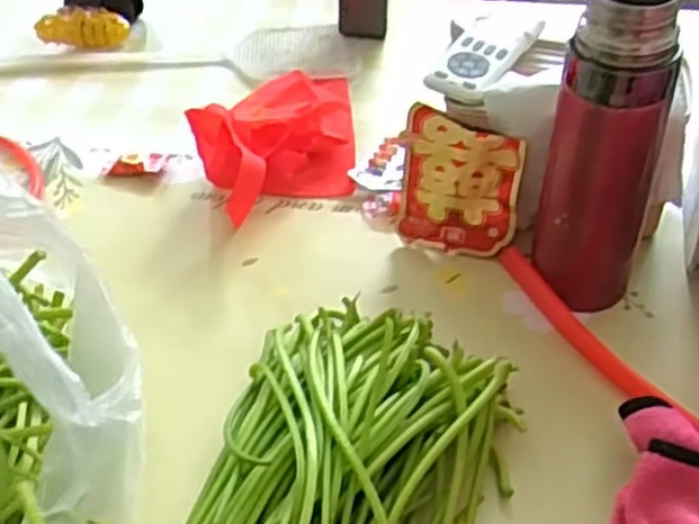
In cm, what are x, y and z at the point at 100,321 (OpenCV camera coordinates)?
(-11.3, 2.7, 38.7)

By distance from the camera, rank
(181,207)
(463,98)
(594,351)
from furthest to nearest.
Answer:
(181,207) > (463,98) > (594,351)

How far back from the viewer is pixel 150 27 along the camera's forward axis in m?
0.884

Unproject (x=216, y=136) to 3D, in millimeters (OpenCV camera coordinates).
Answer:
(-101, -96, 644)

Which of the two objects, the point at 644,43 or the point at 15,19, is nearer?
the point at 644,43

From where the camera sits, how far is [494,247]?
0.599 metres

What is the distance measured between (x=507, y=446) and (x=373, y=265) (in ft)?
0.595

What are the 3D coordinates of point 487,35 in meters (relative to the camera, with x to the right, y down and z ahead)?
(0.103, -0.169, 0.618)

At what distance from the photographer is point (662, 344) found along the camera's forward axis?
0.549 m

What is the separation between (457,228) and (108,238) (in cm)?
26.0

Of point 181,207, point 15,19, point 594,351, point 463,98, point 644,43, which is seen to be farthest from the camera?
point 15,19

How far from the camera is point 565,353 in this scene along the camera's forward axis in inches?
20.59

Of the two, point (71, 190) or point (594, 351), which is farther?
point (71, 190)

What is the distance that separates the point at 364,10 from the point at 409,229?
1.026ft

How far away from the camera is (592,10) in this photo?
45.0 centimetres

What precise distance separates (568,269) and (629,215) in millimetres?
52

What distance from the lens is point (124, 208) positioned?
0.666 metres

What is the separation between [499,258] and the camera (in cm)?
59.6

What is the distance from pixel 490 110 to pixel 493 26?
97mm

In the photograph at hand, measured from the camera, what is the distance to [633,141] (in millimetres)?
481

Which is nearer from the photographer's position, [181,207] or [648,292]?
[648,292]

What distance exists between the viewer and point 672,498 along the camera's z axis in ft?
1.396

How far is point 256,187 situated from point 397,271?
0.119 meters
